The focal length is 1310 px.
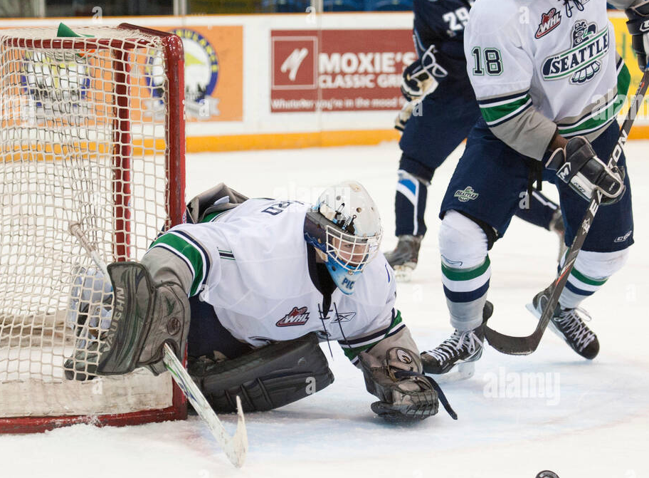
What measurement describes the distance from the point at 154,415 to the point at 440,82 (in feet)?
7.69

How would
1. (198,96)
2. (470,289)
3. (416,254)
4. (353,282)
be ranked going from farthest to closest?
1. (198,96)
2. (416,254)
3. (470,289)
4. (353,282)

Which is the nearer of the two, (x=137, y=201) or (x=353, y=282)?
(x=353, y=282)

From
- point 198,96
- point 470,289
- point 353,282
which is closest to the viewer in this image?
point 353,282

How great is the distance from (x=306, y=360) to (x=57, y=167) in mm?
782

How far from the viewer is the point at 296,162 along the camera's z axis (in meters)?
7.93

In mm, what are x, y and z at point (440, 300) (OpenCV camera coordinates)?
(406, 215, 4610)

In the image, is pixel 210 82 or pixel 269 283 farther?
pixel 210 82

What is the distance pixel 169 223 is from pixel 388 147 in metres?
5.75

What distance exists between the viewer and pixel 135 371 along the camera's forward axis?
327cm

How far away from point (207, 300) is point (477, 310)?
91 centimetres

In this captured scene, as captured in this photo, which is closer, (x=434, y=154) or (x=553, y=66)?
(x=553, y=66)

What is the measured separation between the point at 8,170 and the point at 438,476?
132cm

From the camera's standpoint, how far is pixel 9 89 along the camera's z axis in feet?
10.6

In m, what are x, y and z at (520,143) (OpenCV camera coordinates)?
(0.50, -0.24, 3.35)

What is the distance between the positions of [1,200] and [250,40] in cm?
534

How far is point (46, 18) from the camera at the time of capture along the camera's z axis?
25.8 ft

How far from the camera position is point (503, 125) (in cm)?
333

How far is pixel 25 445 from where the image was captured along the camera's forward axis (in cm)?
284

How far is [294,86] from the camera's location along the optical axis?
28.1 ft

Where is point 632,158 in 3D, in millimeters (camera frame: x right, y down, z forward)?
(1959, -511, 8346)

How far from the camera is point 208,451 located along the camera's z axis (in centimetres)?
283

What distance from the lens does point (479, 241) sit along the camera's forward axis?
3434 millimetres
